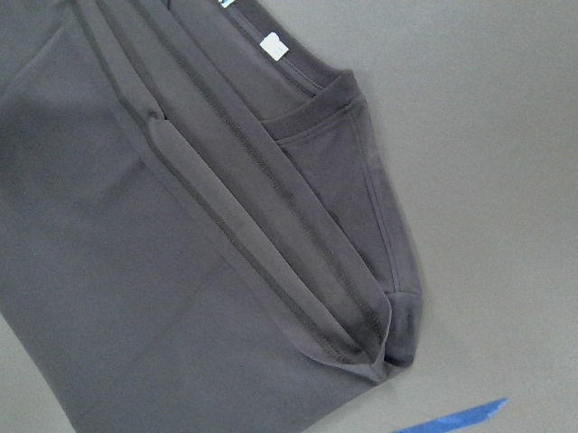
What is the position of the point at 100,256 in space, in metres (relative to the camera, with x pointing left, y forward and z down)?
(0.159, 0.351, 0.035)

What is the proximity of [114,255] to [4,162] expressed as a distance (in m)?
0.146

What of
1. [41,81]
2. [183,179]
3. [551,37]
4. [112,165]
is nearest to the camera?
[551,37]

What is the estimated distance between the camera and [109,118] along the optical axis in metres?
0.360

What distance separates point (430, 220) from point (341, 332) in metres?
0.099

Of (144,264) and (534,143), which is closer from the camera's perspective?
(534,143)

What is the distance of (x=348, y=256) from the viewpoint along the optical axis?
29.2 centimetres

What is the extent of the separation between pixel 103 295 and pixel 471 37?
336 mm

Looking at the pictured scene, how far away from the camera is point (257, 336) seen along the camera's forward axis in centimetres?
32.1

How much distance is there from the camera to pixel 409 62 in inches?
10.70

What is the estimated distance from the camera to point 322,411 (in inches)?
11.98

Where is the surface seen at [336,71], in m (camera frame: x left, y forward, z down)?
(-0.032, 0.287, -0.099)

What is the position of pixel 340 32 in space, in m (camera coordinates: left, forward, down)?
(-0.035, 0.285, -0.124)

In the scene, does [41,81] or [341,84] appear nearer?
[341,84]

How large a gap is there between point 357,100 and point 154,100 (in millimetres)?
164

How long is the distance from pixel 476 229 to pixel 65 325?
341 mm

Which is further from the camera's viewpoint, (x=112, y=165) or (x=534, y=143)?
(x=112, y=165)

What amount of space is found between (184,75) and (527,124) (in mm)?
246

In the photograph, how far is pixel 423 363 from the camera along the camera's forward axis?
10.97 inches

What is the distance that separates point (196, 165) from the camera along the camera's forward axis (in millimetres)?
316

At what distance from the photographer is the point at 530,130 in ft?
0.825

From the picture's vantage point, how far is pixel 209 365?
33.3 centimetres

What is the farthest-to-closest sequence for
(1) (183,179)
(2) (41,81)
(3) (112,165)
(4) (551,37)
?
(2) (41,81) → (3) (112,165) → (1) (183,179) → (4) (551,37)
